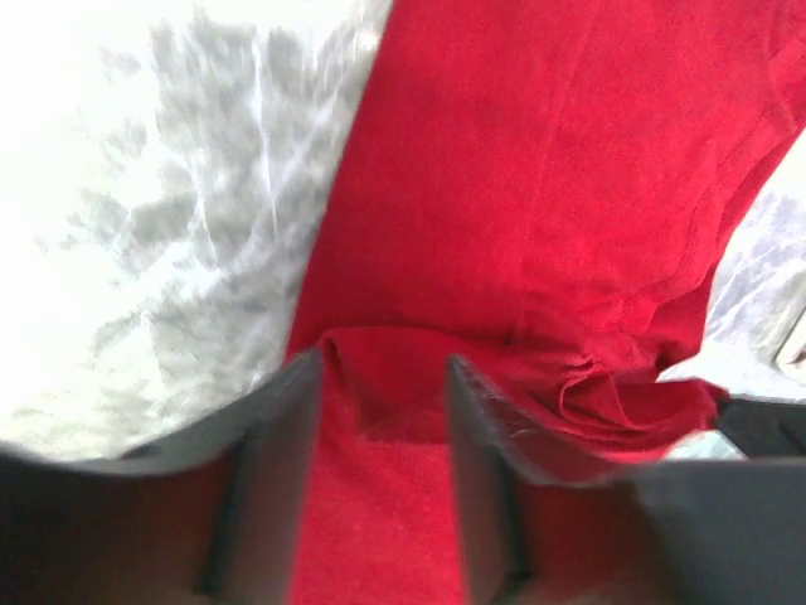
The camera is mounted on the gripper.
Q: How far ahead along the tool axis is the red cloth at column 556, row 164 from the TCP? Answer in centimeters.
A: 10.8 cm
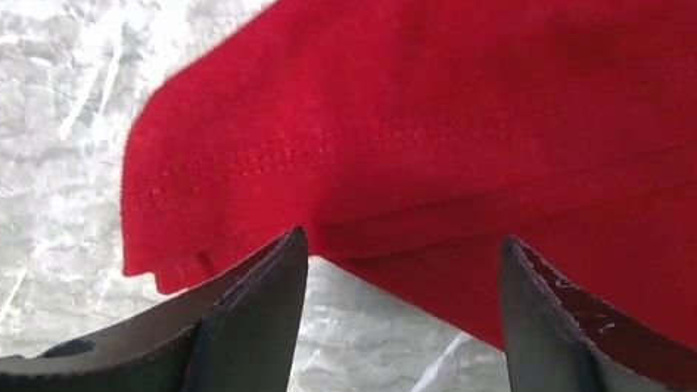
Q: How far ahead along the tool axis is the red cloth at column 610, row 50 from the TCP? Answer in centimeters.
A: 3.2 cm
